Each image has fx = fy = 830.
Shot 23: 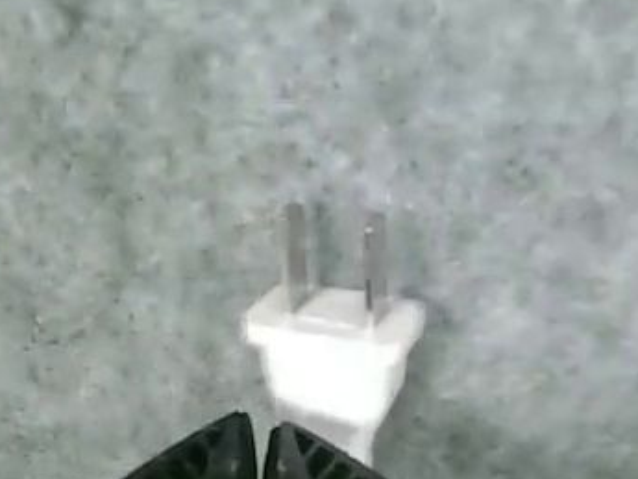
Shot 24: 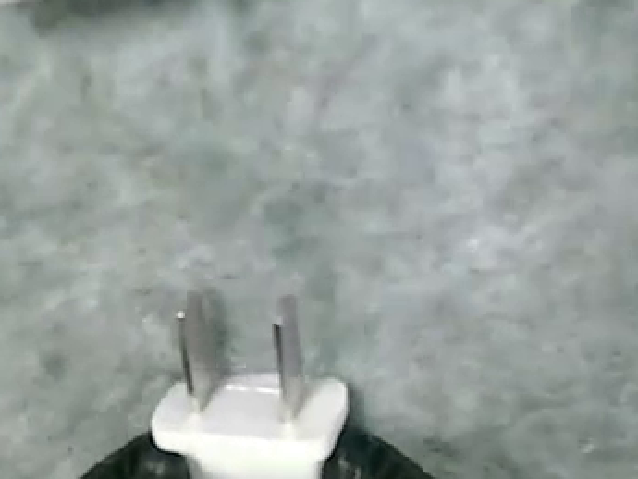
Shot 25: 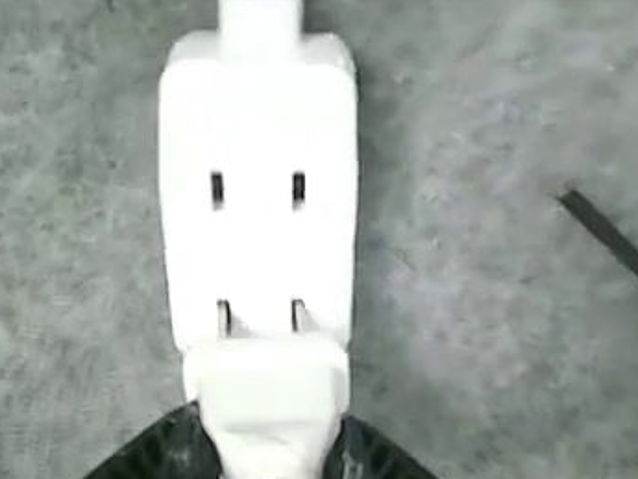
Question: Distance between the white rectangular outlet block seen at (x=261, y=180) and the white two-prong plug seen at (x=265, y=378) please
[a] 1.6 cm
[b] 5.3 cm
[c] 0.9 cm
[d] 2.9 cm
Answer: d

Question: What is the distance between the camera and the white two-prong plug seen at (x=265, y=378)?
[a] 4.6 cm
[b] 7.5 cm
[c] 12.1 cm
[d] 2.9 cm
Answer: c

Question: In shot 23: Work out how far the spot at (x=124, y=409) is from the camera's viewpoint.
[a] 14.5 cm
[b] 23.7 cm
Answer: a

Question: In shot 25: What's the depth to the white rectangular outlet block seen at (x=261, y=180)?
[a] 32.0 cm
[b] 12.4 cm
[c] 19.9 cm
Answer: b

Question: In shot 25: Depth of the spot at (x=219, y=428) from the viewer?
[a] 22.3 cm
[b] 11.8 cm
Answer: b

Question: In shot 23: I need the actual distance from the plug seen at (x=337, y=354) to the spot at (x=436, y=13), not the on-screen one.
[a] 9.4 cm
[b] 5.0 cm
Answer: b

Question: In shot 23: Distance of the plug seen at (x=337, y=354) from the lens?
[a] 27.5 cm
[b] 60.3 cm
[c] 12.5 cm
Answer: c

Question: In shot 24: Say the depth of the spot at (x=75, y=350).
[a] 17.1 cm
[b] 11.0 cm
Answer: b

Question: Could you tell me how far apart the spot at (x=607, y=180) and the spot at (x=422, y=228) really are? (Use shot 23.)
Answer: 2.6 cm

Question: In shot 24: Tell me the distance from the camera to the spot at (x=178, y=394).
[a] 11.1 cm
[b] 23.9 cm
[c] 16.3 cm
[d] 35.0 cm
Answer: a

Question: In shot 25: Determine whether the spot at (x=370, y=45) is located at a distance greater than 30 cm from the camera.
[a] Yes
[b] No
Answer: b

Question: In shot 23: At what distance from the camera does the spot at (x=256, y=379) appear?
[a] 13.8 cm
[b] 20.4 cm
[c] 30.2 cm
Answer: a

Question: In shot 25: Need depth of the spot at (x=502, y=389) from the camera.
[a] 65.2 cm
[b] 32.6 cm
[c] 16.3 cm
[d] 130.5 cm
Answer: c

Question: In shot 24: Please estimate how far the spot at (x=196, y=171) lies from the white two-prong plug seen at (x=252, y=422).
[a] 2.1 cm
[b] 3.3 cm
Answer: b

